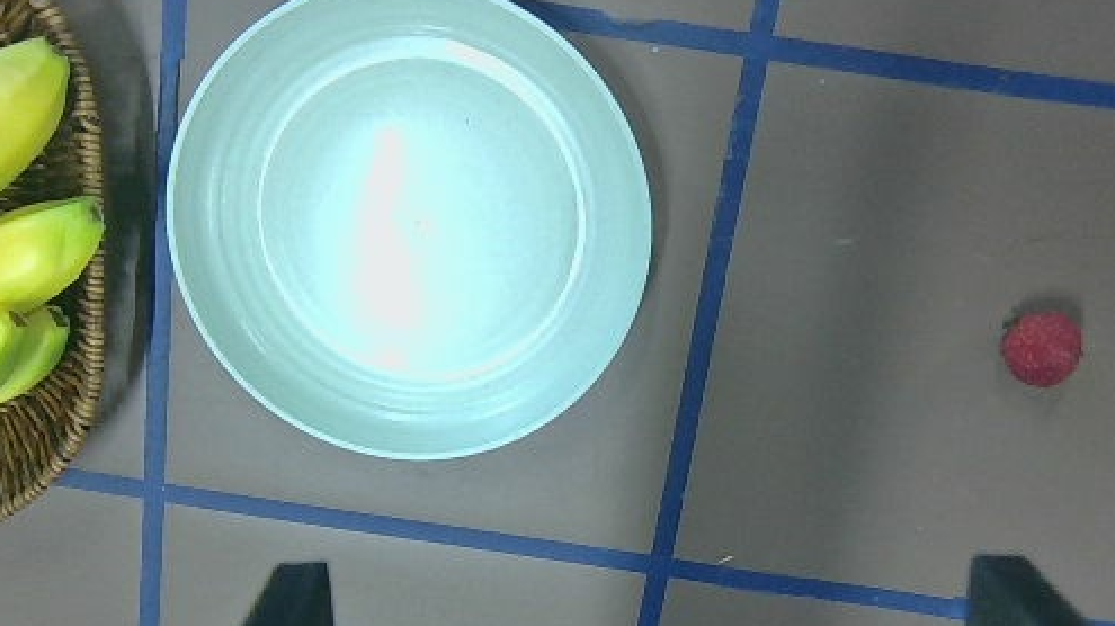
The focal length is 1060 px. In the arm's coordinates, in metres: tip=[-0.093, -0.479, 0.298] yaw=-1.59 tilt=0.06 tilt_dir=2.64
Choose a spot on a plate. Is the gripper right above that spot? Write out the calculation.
Plate: pixel (411, 188)
Where the gripper would land: (632, 247)
Offset right in the image ≈ -0.092 m
Offset up in the image ≈ 0.023 m
Image right, in the arm's axes = (cos(yaw), sin(yaw)) = (cos(-1.59), sin(-1.59)) = (-0.019, -1.000)
Image up, in the arm's axes = (-sin(yaw), cos(yaw)) = (1.000, -0.019)
Move = offset right * image right + offset up * image up = -0.092 * (-0.019, -1.000) + 0.023 * (1.000, -0.019) = (0.025, 0.092) m
Target = tip + move = (-0.093, -0.479) + (0.025, 0.092) = (-0.068, -0.387) m
Distance to move = sqrt(0.025^2 + 0.092^2) = 0.095 m
Lined up (within 0.02 m)? 0.095 >= 0.02, so no
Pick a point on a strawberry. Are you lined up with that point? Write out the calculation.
Strawberry: pixel (1041, 345)
Where the gripper would land: (632, 247)
Offset right in the image ≈ 0.166 m
Offset up in the image ≈ -0.041 m
Image right, in the arm's axes = (cos(yaw), sin(yaw)) = (cos(-1.59), sin(-1.59)) = (-0.019, -1.000)
Image up, in the arm's axes = (-sin(yaw), cos(yaw)) = (1.000, -0.019)
Move = offset right * image right + offset up * image up = 0.166 * (-0.019, -1.000) + (-0.041) * (1.000, -0.019) = (-0.044, -0.165) m
Target = tip + move = (-0.093, -0.479) + (-0.044, -0.165) = (-0.137, -0.644) m
Distance to move = sqrt((-0.044)^2 + (-0.165)^2) = 0.171 m
Lined up (within 0.02 m)? 0.171 >= 0.02, so no
